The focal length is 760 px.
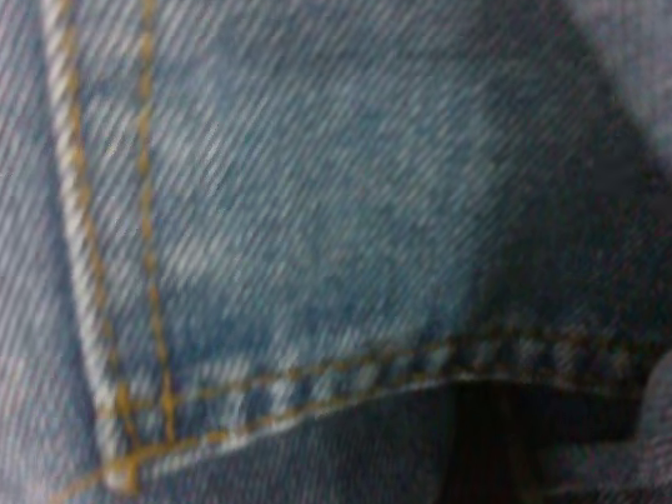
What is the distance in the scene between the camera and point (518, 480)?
94mm

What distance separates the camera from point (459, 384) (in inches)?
4.10

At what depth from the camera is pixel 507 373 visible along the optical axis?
103 mm

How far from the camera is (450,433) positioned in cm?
10.5

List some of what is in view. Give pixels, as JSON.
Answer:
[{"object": "back pocket", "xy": [131, 455]}]
